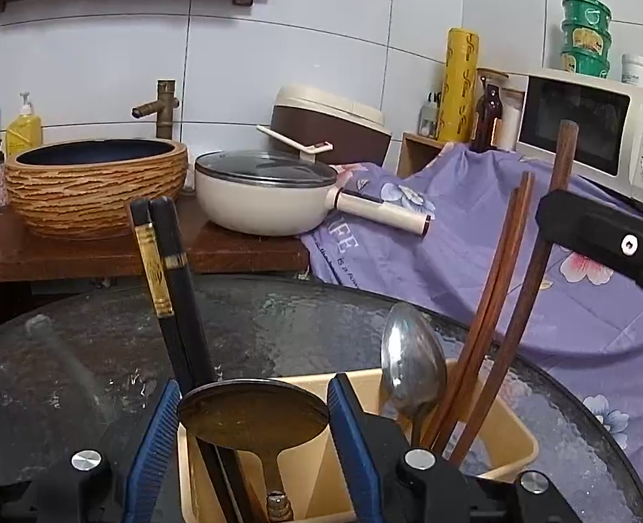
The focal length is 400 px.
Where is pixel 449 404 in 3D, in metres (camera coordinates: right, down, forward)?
(0.066, 0.069, 0.183)

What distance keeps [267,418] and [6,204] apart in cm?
96.5

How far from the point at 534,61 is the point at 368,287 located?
851 mm

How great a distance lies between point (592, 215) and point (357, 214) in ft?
2.125

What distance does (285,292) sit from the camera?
22.87 inches

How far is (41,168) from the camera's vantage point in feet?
1.725

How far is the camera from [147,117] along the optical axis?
93.2 cm

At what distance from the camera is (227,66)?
96.5cm

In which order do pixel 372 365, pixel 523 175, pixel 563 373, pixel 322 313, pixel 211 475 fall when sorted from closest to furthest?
pixel 211 475 → pixel 523 175 → pixel 372 365 → pixel 322 313 → pixel 563 373

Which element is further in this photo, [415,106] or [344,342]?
[415,106]

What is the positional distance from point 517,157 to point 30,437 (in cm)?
109.0

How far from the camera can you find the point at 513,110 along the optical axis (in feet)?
3.124

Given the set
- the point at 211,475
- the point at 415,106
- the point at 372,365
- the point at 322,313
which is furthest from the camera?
the point at 415,106

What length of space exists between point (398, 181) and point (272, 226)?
0.395 metres

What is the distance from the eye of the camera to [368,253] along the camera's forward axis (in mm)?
764

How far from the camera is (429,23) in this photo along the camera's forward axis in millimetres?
1135

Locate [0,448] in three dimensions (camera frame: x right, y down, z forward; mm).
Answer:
(-263, 158, 227)

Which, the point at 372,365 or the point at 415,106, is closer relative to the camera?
the point at 372,365

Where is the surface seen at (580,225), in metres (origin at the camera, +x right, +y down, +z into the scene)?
(0.085, -0.012, 0.110)

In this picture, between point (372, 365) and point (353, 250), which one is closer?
point (372, 365)

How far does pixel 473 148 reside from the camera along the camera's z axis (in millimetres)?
1008

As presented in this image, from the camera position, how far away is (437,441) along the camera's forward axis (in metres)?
0.183

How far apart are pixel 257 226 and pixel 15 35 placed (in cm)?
83.7
